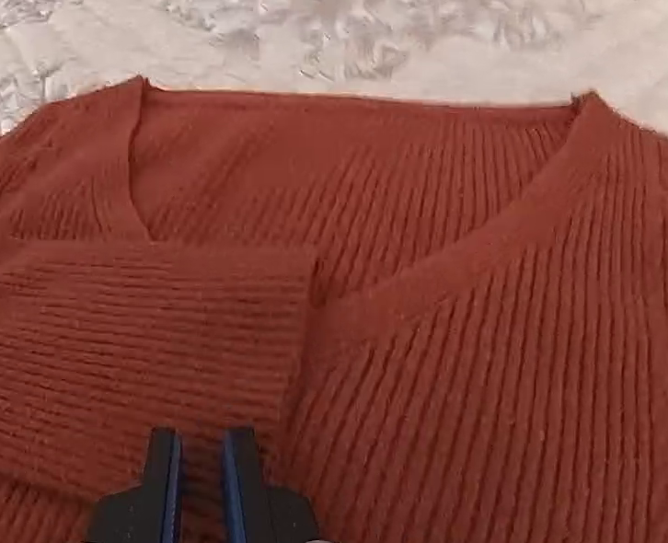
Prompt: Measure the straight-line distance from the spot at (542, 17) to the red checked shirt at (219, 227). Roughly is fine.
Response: I don't see any red checked shirt in this image.

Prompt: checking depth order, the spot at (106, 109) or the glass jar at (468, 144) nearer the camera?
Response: I can't tell, because I don't see any glass jar.

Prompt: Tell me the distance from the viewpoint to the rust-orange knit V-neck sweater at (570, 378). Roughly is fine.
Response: 12 centimeters.

